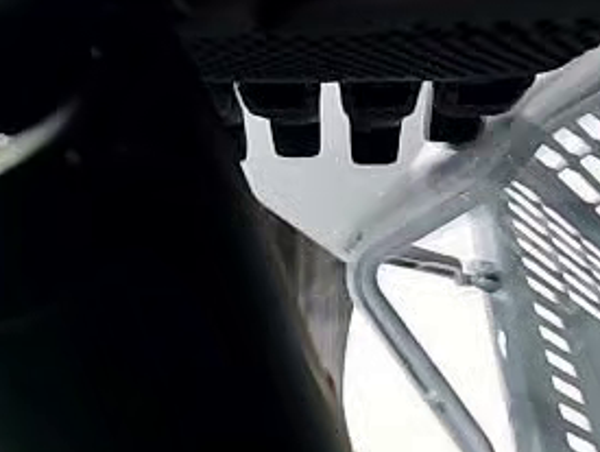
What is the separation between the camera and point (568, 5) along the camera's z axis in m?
0.063

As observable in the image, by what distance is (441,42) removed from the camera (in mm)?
71

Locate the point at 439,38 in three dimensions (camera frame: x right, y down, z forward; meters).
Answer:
(0.015, -0.020, 0.071)

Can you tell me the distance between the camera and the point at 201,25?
0.062 metres

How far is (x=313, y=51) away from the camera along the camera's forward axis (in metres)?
0.072

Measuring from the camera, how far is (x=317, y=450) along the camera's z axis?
0.194 ft

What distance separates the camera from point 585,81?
308mm

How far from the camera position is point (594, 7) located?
64 millimetres

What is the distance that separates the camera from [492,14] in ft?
0.210

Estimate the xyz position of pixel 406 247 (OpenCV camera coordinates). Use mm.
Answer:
(45, 9, 274)

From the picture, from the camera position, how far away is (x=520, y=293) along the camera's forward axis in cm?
30.4

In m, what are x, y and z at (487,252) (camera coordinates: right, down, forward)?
(0.092, 0.013, 0.317)
